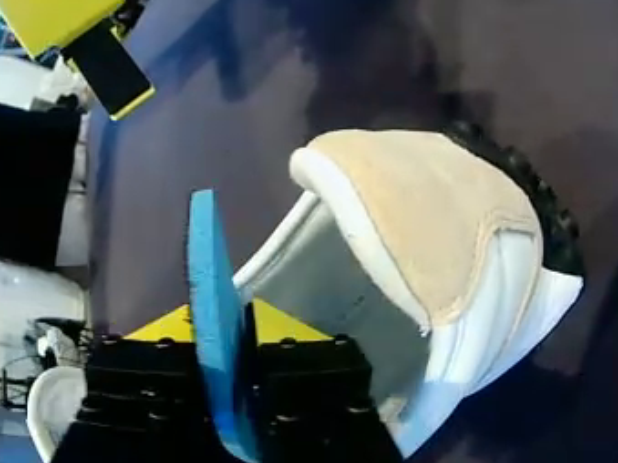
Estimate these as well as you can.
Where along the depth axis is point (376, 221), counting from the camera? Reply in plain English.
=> Maybe 2.8 inches.
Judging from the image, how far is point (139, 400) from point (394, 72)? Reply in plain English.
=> It comes to 8.3 inches.
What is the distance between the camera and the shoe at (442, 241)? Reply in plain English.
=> 2.9 inches, roughly.
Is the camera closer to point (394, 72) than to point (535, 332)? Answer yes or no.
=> no
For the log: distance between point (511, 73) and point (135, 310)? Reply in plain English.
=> Estimated: 16.3 inches.
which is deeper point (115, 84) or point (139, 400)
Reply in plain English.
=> It's point (115, 84).
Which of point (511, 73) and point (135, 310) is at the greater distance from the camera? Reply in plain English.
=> That's point (135, 310).
